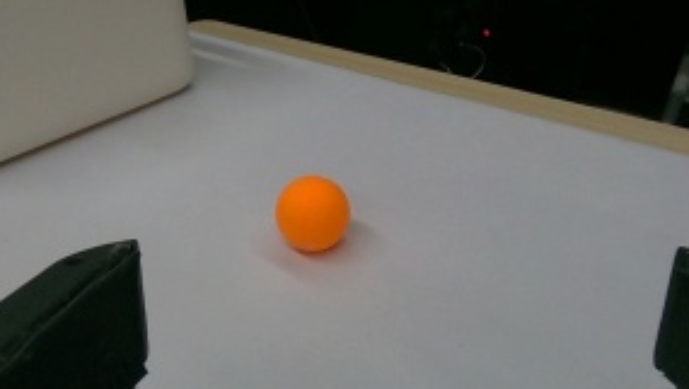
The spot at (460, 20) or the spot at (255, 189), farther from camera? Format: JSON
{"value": "spot at (460, 20)"}

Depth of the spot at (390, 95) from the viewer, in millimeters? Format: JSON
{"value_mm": 466}

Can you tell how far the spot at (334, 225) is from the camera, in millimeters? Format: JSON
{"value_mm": 270}

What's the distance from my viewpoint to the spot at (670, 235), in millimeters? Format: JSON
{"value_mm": 289}

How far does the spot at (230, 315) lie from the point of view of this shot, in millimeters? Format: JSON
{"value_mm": 248}

